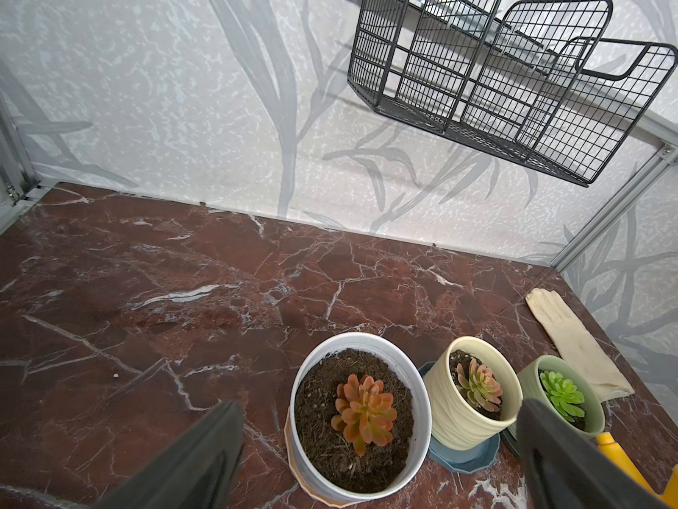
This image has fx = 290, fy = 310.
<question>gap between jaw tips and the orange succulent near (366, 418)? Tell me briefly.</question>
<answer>Around 18.3cm to the orange succulent near (366, 418).</answer>
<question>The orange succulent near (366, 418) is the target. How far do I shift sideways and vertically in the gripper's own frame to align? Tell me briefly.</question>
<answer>Go 1.0cm left and 15.1cm down.</answer>
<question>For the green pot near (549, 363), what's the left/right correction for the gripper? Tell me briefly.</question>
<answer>Best guess: 25.5cm right.</answer>
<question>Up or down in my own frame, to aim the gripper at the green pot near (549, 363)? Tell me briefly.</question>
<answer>It's down in the gripper's frame.</answer>
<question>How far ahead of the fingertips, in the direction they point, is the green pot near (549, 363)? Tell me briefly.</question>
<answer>It's 24.4cm.</answer>
